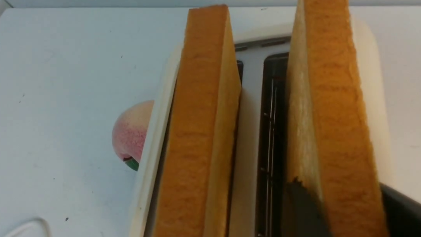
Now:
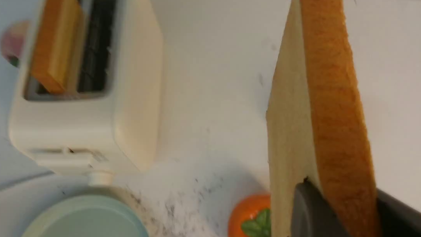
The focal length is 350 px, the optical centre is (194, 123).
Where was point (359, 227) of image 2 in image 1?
on the gripper
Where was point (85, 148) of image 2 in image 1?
out of view
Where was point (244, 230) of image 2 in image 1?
out of view
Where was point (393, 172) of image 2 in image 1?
out of view
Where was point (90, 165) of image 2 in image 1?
out of view
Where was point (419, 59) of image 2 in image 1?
out of view
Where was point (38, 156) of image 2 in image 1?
out of view
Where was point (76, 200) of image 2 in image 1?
out of view
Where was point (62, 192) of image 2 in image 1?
out of view
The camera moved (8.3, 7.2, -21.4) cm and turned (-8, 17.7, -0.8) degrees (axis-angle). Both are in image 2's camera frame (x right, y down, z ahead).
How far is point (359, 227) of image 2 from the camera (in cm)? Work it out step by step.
Match in image 1: it moves with the camera, so can't triangulate
Estimated depth ≈ 9.2 cm
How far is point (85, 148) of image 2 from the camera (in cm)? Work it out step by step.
Match in image 1: out of view, so can't triangulate
Estimated depth ≈ 36.9 cm
